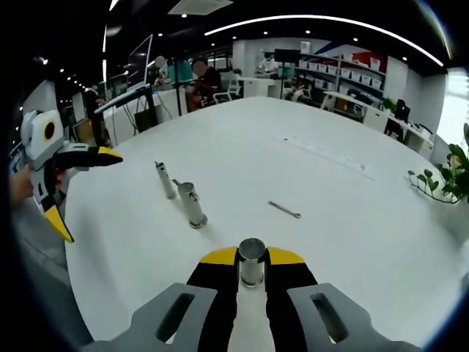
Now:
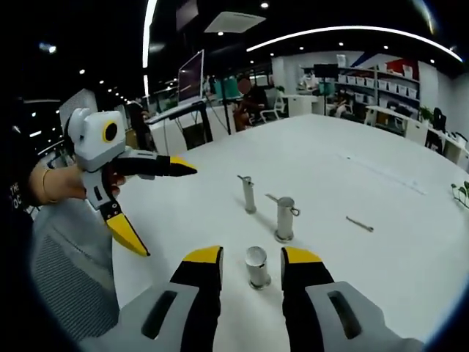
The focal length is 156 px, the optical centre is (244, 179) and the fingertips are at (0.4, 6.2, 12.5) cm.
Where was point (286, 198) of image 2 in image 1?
[187, 183]
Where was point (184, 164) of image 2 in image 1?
[111, 153]
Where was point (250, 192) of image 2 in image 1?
[165, 178]
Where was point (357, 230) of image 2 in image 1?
[280, 216]
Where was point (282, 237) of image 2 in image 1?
[195, 223]
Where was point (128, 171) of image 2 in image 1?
[67, 165]
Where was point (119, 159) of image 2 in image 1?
[58, 154]
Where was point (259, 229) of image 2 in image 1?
[177, 216]
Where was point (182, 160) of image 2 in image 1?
[110, 150]
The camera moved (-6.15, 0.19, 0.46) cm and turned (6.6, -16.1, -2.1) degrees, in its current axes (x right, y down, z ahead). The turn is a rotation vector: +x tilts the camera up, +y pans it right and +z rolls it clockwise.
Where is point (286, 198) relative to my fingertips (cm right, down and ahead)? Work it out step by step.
Same point in image 1: (187, 183)
Lens distortion: small
Without the rotation = (187, 183) rotated by (-6.6, 16.1, 2.1) degrees = (233, 199)
Parallax in x = 233 - 286 = -53 px
Pixels from centre = 233 - 244 = -11 px
Depth = (focal length × move right - pixels from centre × move ahead) / parallax = (156 × (-6.15) - (-11) × 0.46) / (-53) = (-959.4 - (-5.06)) / (-53) = -954.34 / (-53) = 18.0 cm
Right of the camera ≈ 5.1 cm
Down from the camera ≈ 2.3 cm
From the fingertips = (right, down, depth) - fingertips = (5.1, 2.3, 18.0) - (0.4, 6.2, 12.5) = (4.7, -3.9, 5.5) cm
If I closed now, would that point be between the fingertips? no
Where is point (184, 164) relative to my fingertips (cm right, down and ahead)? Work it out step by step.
Same point in image 1: (111, 153)
Lens distortion: too large to triangulate
Depth by eye ≈ 22.6 cm
Right of the camera ≈ -9.3 cm
Down from the camera ≈ -2.2 cm
From the fingertips = (right, down, depth) - fingertips = (-9.3, -2.2, 22.6) - (0.4, 6.2, 12.5) = (-9.7, -8.4, 10.1) cm
If I closed now, would that point be between the fingertips? no
